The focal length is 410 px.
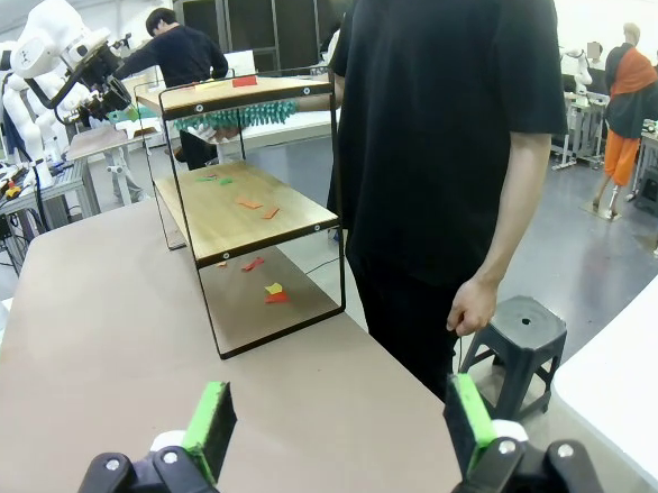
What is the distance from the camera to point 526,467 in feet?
0.279

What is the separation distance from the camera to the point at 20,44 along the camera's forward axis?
57.6cm

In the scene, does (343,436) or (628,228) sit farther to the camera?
(628,228)

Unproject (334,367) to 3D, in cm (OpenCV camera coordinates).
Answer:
(0.7, 16.2, 52.6)

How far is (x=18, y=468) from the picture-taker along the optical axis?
35.2 centimetres

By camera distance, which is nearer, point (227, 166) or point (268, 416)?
point (268, 416)

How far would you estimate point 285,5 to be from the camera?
21.250 feet

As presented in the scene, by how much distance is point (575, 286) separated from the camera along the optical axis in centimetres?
198.7

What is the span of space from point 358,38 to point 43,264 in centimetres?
89.1

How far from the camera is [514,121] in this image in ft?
1.620

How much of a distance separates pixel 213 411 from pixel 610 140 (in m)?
3.243

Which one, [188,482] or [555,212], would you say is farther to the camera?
[555,212]

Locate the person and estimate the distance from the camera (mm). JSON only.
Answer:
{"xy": [441, 131], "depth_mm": 551}

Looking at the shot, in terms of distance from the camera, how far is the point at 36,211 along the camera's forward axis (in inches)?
74.39

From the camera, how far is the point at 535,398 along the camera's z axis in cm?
133.0

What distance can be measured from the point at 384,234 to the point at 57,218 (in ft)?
7.910

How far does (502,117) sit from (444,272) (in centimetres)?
27.3

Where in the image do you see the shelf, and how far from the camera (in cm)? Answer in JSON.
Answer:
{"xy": [238, 199], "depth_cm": 64.0}

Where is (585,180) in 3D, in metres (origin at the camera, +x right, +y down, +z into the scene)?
(2.550, -0.683, 3.438)
